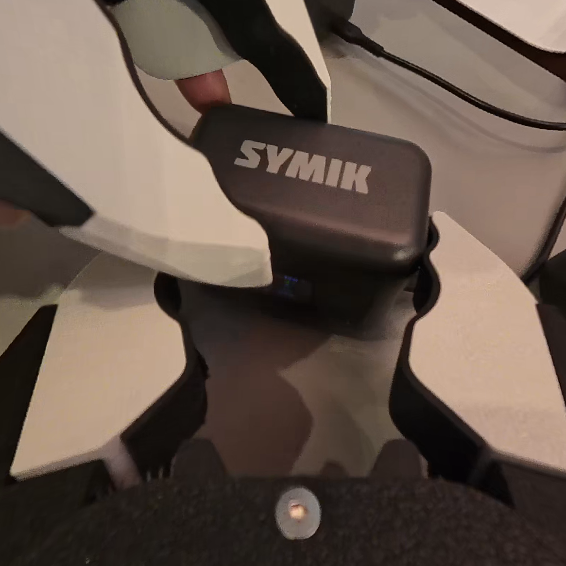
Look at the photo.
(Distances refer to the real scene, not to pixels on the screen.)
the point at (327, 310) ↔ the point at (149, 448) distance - 7.8cm.
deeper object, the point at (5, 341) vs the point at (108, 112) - The point at (5, 341).
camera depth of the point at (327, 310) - 13.6cm.
